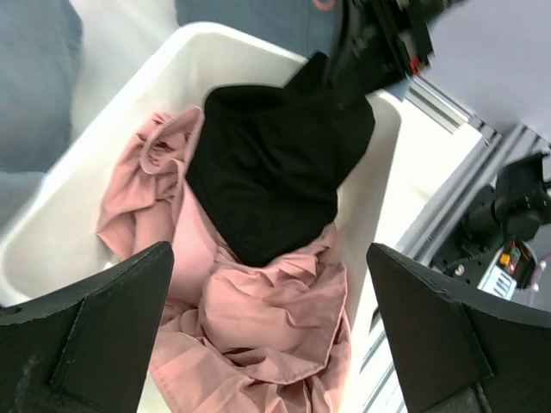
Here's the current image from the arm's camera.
[request] If you measured straight from pixel <454, 321> to the pink cloth at pixel <259, 327> with a ruler, what would you get?
(A) 2.5 centimetres
(B) 10.9 centimetres
(C) 5.2 centimetres
(D) 22.6 centimetres
[reply] D
[request] how about the pink cloth at pixel <259, 327>, is it farther than 60 centimetres from the camera
(A) No
(B) Yes
[reply] A
[request] I'd like the distance from the camera to pixel <21, 199>.
(A) 23.7 centimetres
(B) 13.5 centimetres
[reply] A
[request] So how far away from us is the black skirt at pixel <275, 164> in this picture?
(A) 293.2 centimetres
(B) 69.3 centimetres
(C) 33.7 centimetres
(D) 142.5 centimetres
[reply] C
